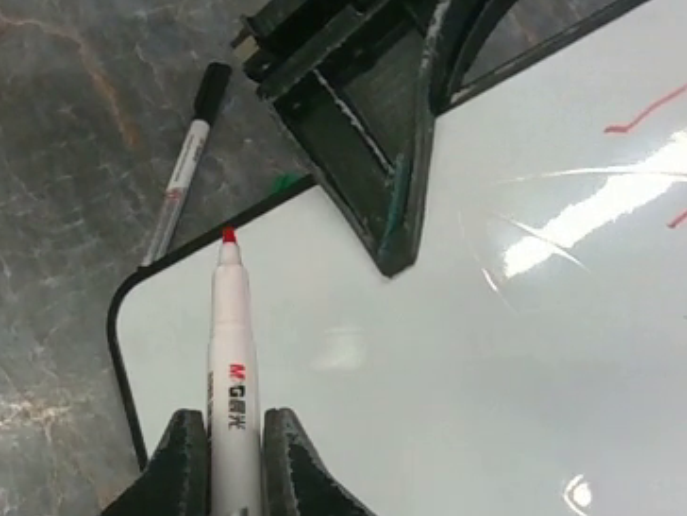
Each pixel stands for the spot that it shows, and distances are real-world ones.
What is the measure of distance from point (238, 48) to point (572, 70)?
0.377 feet

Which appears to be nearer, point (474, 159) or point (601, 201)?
point (601, 201)

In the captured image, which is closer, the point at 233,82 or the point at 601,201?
the point at 601,201

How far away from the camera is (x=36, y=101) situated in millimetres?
432

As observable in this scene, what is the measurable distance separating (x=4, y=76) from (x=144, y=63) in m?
0.08

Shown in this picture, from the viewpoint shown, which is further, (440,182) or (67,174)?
(67,174)

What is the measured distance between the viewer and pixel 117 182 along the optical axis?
426mm

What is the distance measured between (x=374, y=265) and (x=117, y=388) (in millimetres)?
152

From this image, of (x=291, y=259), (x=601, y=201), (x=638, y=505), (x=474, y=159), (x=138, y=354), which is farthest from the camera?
(x=138, y=354)

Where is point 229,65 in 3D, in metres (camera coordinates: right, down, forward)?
(-0.067, -0.110, 0.477)

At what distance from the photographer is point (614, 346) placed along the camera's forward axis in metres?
0.27

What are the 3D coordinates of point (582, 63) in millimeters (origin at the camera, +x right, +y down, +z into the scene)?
(78, -64, 289)

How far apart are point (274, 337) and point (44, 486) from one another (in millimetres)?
134

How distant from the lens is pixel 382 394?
30.1 centimetres

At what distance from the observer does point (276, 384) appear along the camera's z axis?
1.054ft

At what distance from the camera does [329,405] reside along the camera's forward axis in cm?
31.0

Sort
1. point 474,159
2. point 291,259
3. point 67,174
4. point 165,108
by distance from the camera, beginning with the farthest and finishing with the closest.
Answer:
point 165,108, point 67,174, point 291,259, point 474,159

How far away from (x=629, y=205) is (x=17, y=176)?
29.4 cm

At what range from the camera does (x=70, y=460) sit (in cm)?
36.2

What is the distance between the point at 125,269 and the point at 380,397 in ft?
0.56

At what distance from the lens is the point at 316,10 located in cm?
30.1

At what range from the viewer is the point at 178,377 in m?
0.34

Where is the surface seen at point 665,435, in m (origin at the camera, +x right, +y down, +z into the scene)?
(0.098, 0.055, 0.258)
